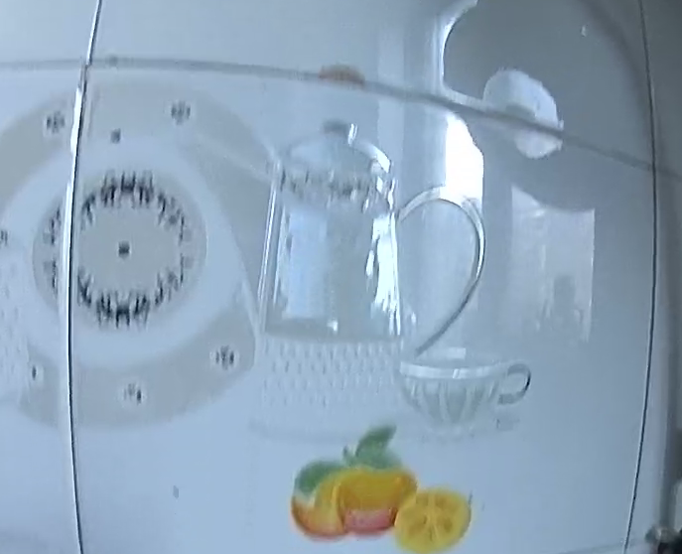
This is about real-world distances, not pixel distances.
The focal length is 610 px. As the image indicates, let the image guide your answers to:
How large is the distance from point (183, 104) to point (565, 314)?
228 millimetres

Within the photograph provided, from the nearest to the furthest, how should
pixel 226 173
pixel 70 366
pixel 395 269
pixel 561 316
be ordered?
pixel 70 366 → pixel 226 173 → pixel 395 269 → pixel 561 316

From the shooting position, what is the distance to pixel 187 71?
265 millimetres

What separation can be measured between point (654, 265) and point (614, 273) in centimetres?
3.9

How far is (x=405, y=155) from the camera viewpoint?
300 mm

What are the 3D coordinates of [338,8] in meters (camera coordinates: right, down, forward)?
(-0.002, -0.140, 0.293)

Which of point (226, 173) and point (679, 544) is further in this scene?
point (679, 544)

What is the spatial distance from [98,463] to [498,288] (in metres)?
0.214

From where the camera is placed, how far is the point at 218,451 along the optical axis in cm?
25.9

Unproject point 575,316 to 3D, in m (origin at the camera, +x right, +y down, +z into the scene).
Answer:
(0.133, 0.017, 0.333)

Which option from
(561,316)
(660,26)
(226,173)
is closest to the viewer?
(226,173)

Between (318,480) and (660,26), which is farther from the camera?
(660,26)

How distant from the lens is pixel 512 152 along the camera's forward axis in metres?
0.323

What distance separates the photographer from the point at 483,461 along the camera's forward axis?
0.306 m

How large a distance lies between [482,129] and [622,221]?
0.362 ft

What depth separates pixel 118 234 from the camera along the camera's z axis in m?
0.250

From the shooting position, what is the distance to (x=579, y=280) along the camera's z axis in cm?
33.5

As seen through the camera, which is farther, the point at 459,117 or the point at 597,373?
the point at 597,373

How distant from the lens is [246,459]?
263 millimetres

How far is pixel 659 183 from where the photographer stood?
367mm

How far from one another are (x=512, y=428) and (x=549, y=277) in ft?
0.284

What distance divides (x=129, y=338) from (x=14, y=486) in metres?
0.082

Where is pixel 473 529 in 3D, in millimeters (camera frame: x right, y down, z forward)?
(72, 133, 302)
